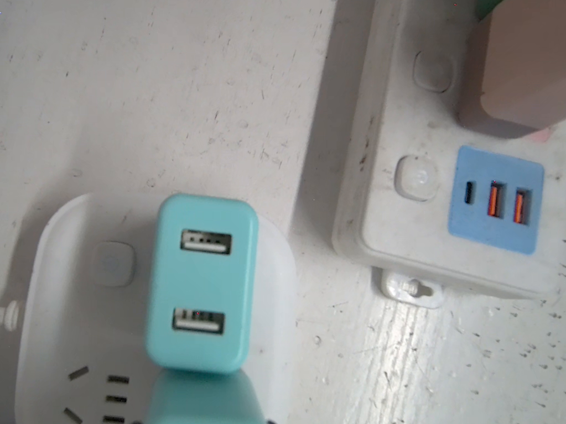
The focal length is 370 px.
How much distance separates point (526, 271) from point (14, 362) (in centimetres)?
20.7

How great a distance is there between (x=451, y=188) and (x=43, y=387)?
0.546 feet

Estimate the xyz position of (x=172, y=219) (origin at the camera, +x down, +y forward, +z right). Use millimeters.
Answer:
(2, 89, -28)

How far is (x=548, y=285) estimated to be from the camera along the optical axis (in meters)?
0.163

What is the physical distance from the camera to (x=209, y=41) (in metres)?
0.178

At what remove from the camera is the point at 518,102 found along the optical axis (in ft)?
0.466

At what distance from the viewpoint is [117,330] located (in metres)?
0.123

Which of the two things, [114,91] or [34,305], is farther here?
[114,91]

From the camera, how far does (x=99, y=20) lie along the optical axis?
166 mm

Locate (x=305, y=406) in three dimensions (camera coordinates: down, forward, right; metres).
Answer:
(0.079, 0.165, 0.008)

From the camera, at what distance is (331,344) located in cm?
17.1

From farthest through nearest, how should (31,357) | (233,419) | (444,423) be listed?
(444,423)
(31,357)
(233,419)

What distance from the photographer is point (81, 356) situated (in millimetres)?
119

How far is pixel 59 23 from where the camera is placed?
0.161 metres

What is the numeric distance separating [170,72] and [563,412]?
0.742 ft

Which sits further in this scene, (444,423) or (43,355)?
(444,423)

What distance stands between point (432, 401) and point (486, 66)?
12.8cm

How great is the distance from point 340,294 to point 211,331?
97 millimetres

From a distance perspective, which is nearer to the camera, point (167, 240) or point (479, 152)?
point (167, 240)

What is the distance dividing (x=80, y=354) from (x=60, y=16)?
14.6 cm

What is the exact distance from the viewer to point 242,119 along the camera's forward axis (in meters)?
0.176

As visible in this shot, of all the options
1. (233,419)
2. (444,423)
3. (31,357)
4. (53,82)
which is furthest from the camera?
(444,423)

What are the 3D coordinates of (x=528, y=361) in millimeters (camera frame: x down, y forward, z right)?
(63, 191, 105)
